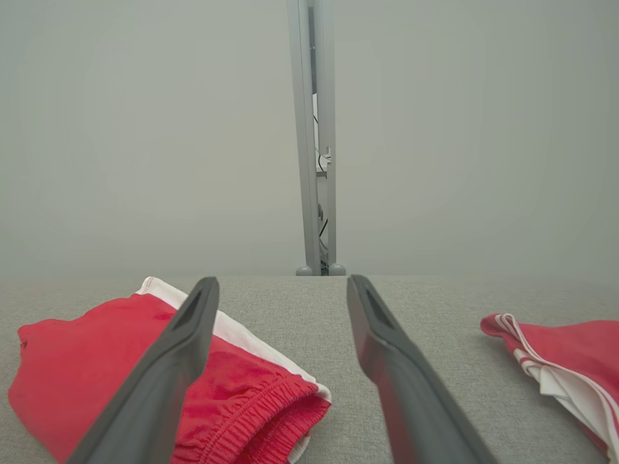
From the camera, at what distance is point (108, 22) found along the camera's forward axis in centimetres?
59.7

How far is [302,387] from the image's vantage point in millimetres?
185

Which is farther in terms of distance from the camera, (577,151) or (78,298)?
(577,151)

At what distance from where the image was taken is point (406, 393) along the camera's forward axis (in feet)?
0.226

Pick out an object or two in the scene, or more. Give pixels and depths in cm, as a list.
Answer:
- garment [84, 368]: 22.3 cm

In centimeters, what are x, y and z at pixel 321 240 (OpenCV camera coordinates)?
(2.5, 1.9, 72.2)

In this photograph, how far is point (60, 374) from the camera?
215mm

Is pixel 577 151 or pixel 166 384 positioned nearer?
pixel 166 384

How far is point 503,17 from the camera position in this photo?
56.6cm

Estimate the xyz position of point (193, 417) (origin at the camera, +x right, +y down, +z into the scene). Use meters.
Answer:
(-0.066, 0.105, 0.166)

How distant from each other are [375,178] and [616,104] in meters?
0.416

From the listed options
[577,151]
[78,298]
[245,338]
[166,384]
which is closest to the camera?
[166,384]

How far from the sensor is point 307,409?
189 millimetres

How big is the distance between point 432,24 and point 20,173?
36.07 inches

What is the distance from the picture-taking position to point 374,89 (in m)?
0.620

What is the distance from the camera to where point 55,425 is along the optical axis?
0.177m

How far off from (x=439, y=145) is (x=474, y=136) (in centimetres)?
6.1

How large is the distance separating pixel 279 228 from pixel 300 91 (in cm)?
27.5
